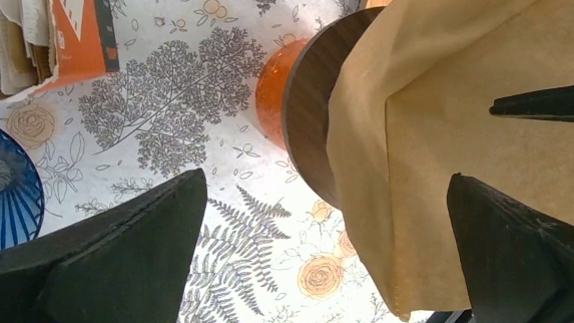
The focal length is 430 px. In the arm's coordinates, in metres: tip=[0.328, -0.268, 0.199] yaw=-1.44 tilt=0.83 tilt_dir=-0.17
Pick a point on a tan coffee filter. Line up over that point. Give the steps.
Tan coffee filter: at (495, 31)
Going straight down, the gripper lands at: (327, 186)
Error right in the picture: about 0.061 m
Error up in the picture: about 0.055 m
Picture right, in the arm's axes = (cos(yaw), sin(yaw)) = (cos(-1.44), sin(-1.44)) = (0.130, -0.991)
Picture up, in the arm's axes = (-sin(yaw), cos(yaw)) = (0.991, 0.130)
Move = error right * picture right + error up * picture up = 0.061 * (0.130, -0.991) + 0.055 * (0.991, 0.130) = (0.062, -0.053) m
Goal = tip + move = (0.328, -0.268) + (0.062, -0.053) = (0.390, -0.321) m
Length of the move = sqrt(0.062^2 + (-0.053)^2) = 0.082 m
Lined up to begin with (within 0.02 m)? 0.082 >= 0.02, so no
